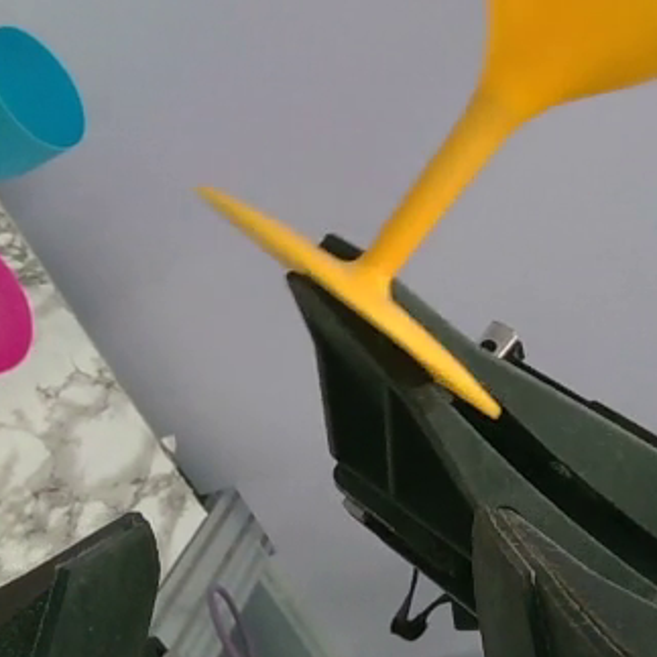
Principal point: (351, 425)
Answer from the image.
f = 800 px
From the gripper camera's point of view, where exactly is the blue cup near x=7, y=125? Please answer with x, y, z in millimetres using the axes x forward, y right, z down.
(483, -210, -183)
